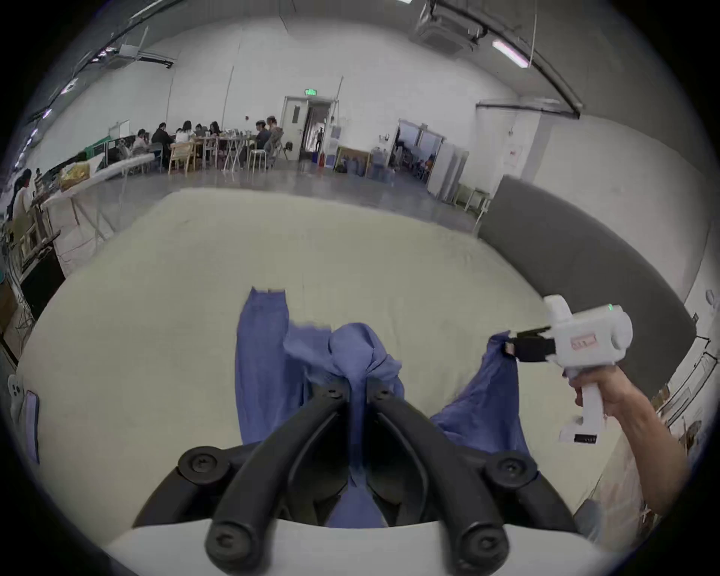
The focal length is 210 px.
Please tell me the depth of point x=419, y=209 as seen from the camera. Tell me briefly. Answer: The distance between the lens and point x=419, y=209 is 407 cm.
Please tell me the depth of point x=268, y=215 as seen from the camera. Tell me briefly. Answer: The distance between the lens and point x=268, y=215 is 76 cm.
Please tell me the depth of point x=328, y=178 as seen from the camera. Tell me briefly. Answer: The distance between the lens and point x=328, y=178 is 454 cm.
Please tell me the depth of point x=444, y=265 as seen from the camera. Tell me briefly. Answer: The distance between the lens and point x=444, y=265 is 79 cm.
